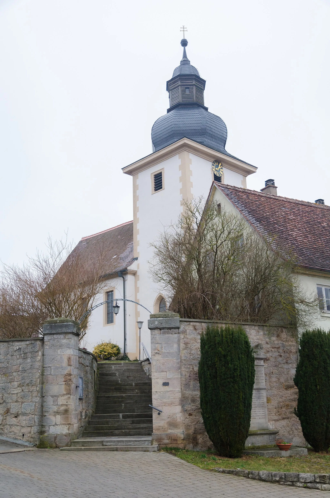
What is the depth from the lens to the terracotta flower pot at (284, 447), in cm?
1157.8
